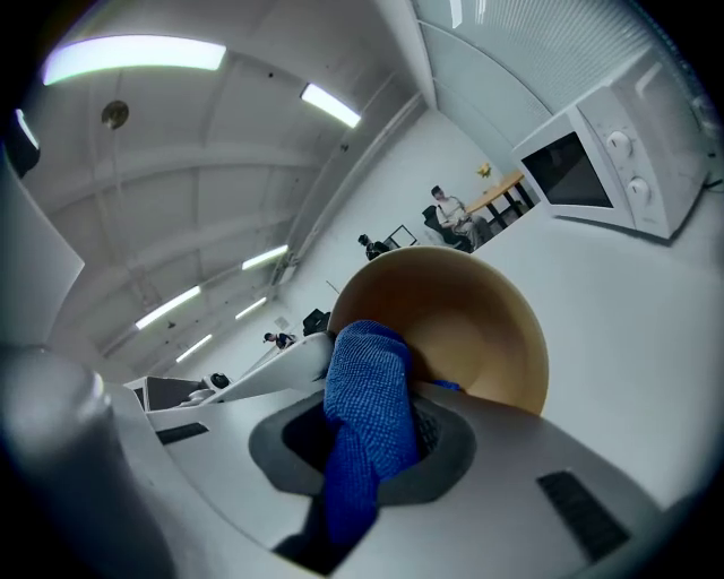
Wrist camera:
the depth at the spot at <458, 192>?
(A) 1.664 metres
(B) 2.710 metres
B
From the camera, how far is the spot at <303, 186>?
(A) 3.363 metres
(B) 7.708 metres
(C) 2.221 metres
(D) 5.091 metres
A
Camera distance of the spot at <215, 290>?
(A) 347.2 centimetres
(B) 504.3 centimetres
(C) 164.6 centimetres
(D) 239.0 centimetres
A
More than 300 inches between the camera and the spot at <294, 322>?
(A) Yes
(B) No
B
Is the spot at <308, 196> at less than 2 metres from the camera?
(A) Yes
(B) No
B
